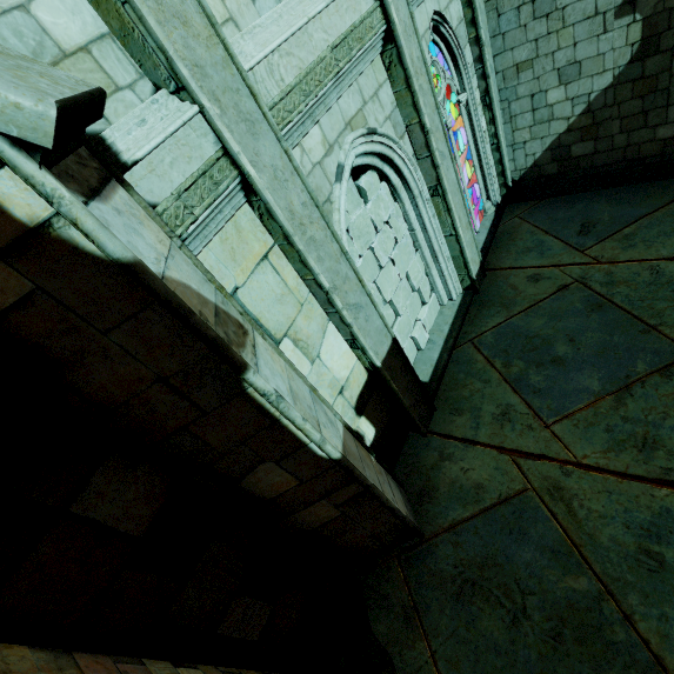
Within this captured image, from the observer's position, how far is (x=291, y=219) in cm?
373

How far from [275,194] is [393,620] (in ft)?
17.5

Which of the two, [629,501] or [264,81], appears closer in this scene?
[264,81]

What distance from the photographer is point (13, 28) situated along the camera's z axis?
2.50 m

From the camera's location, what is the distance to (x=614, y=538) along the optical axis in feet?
13.9

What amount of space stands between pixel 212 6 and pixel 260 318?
2.78 meters

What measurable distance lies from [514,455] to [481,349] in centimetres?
214

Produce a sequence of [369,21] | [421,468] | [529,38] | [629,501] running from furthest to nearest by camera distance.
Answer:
[529,38]
[421,468]
[369,21]
[629,501]

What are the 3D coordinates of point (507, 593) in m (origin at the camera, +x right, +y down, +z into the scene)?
(2.07, 3.12, 4.38)

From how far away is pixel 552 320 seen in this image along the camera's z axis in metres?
6.61

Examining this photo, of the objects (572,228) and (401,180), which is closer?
(401,180)

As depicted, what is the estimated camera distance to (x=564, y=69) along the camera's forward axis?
7345 mm

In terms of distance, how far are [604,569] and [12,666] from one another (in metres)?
5.35

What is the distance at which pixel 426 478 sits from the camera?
581cm

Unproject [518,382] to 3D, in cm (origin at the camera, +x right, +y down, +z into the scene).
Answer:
(301, 77, 613)

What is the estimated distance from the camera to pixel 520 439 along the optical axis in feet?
18.1

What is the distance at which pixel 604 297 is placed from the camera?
21.1ft

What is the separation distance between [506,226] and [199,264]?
26.4 ft

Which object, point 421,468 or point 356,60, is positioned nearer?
point 356,60

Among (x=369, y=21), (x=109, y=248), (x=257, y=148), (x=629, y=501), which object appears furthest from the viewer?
(x=369, y=21)

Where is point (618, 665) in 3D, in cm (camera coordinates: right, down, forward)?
(284, 332, 358)

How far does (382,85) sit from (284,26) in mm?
2089

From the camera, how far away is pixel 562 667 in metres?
3.75
